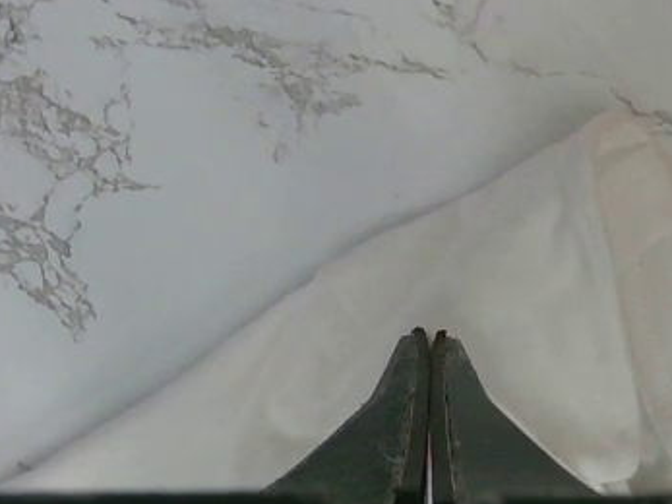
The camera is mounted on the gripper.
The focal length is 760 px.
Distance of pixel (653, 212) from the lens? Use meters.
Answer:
0.213 m
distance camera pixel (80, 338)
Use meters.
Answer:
0.260 m
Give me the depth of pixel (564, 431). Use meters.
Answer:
0.210 m
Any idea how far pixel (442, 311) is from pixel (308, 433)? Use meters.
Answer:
0.057 m
